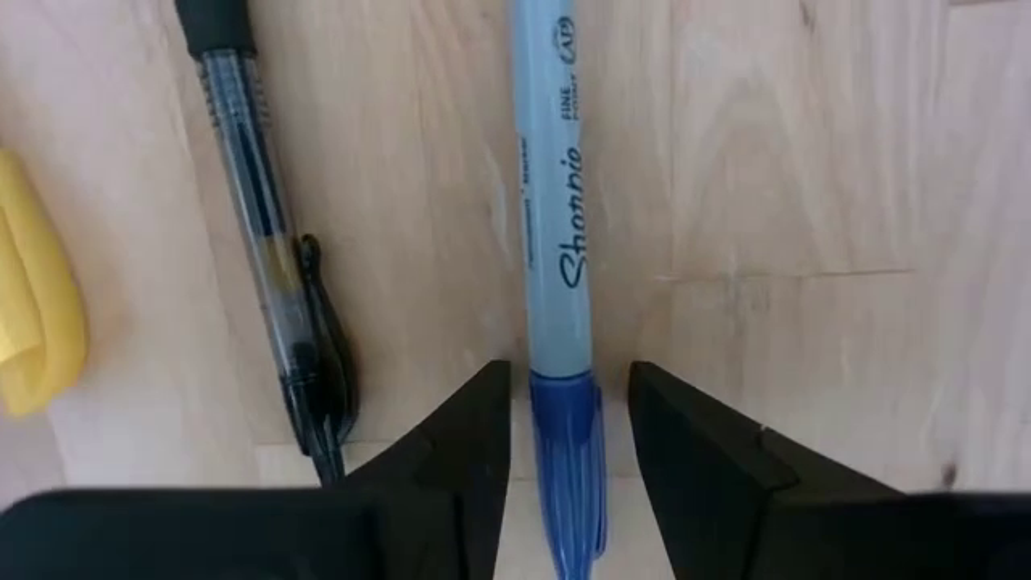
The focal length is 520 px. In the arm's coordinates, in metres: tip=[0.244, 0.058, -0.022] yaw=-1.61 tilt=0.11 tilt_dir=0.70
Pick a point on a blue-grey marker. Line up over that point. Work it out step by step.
Blue-grey marker: pixel (556, 211)
Spot straight below the gripper: (568, 381)
Error right in the picture ≈ -0.003 m
Error up in the picture ≈ 0.037 m
Picture right, in the arm's axes = (cos(yaw), sin(yaw)) = (cos(-1.61), sin(-1.61)) = (-0.039, -0.999)
Picture up, in the arm's axes = (-sin(yaw), cos(yaw)) = (0.999, -0.039)
Move = error right × picture right + error up × picture up = -0.003 × (-0.039, -0.999) + 0.037 × (0.999, -0.039) = (0.037, 0.002) m
Goal = tip + move = (0.244, 0.058) + (0.037, 0.002) = (0.281, 0.060) m
Distance to move = √(0.037² + 0.002²) = 0.037 m
Lined up already (within 0.02 m)? 0.037 ≥ 0.02, so no
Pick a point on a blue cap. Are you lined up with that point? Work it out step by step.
Blue cap: pixel (567, 469)
Spot straight below the gripper: (568, 381)
Error right in the picture ≈ -0.001 m
Error up in the picture ≈ -0.010 m
Picture right, in the arm's axes = (cos(yaw), sin(yaw)) = (cos(-1.61), sin(-1.61)) = (-0.039, -0.999)
Picture up, in the arm's axes = (-sin(yaw), cos(yaw)) = (0.999, -0.039)
Move = error right × picture right + error up × picture up = -0.001 × (-0.039, -0.999) + (-0.010) × (0.999, -0.039) = (-0.010, 0.001) m
Goal = tip + move = (0.244, 0.058) + (-0.010, 0.001) = (0.234, 0.059) m
Distance to move = √((-0.010)² + 0.001²) = 0.010 m
Lined up (within 0.02 m)? 0.010 < 0.02, so yes
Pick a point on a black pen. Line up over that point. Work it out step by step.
Black pen: pixel (266, 211)
Spot straight below the gripper: (568, 381)
Error right in the picture ≈ -0.053 m
Error up in the picture ≈ 0.036 m
Picture right, in the arm's axes = (cos(yaw), sin(yaw)) = (cos(-1.61), sin(-1.61)) = (-0.039, -0.999)
Picture up, in the arm's axes = (-sin(yaw), cos(yaw)) = (0.999, -0.039)
Move = error right × picture right + error up × picture up = -0.053 × (-0.039, -0.999) + 0.036 × (0.999, -0.039) = (0.038, 0.052) m
Goal = tip + move = (0.244, 0.058) + (0.038, 0.052) = (0.282, 0.110) m
Distance to move = √(0.038² + 0.052²) = 0.064 m
Lined up already (within 0.02 m)? 0.064 ≥ 0.02, so no
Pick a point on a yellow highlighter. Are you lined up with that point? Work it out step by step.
Yellow highlighter: pixel (41, 306)
Spot straight below the gripper: (568, 381)
Error right in the picture ≈ -0.106 m
Error up in the picture ≈ 0.016 m
Picture right, in the arm's axes = (cos(yaw), sin(yaw)) = (cos(-1.61), sin(-1.61)) = (-0.039, -0.999)
Picture up, in the arm's axes = (-sin(yaw), cos(yaw)) = (0.999, -0.039)
Move = error right × picture right + error up × picture up = -0.106 × (-0.039, -0.999) + 0.016 × (0.999, -0.039) = (0.020, 0.105) m
Goal = tip + move = (0.244, 0.058) + (0.020, 0.105) = (0.264, 0.163) m
Distance to move = √(0.020² + 0.105²) = 0.107 m
Lined up (within 0.02 m)? 0.107 ≥ 0.02, so no
